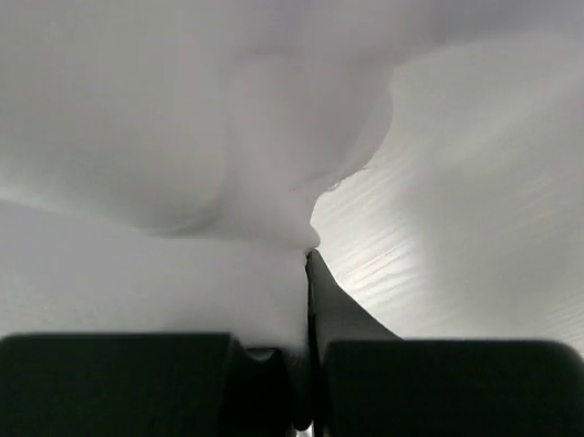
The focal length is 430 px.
Range to the point at (471, 64)?
(A) 306 millimetres
(B) 126 millimetres
(C) 196 millimetres

C

Give me the range from the camera to the point at (291, 433).
(A) 115 millimetres
(B) 74 millimetres

B

Give me the range from the camera to the point at (380, 84).
(A) 52 millimetres
(B) 212 millimetres
(C) 429 millimetres
(D) 104 millimetres

B

Distance of the point at (391, 151) from the lens?
(A) 85 millimetres
(B) 217 millimetres
(C) 346 millimetres
(D) 136 millimetres

B

Please tell me the depth of the point at (543, 132) as seen from the camera.
(A) 105 millimetres
(B) 184 millimetres
(C) 563 millimetres
(D) 322 millimetres

B

Report the depth value at the point at (431, 330).
(A) 399 millimetres
(B) 214 millimetres

B

